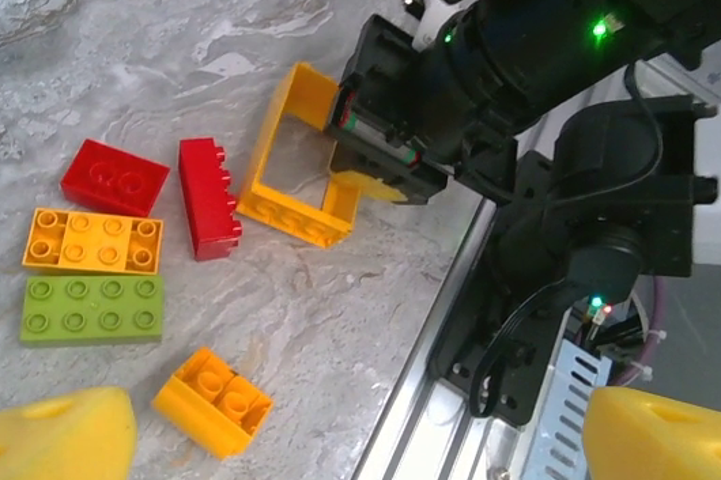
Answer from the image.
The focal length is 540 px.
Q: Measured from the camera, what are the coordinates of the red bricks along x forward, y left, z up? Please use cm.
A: (29.1, 7.8, 0.9)
